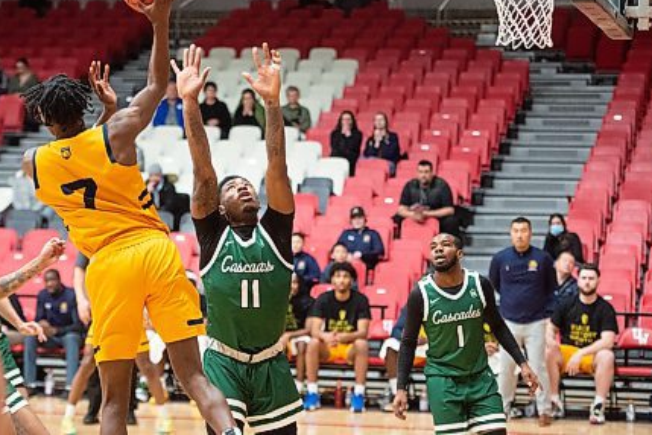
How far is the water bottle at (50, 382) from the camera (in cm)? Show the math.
Opposite edges: (49, 368), (49, 395)
True span ≈ 26.4 cm
Span in the image = 395 − 368 = 27 px
Focal length ≈ 1370 px
Distance = focal length × true span ÷ span in the image = 1370 × 26.4 ÷ 27 = 1339.6 cm
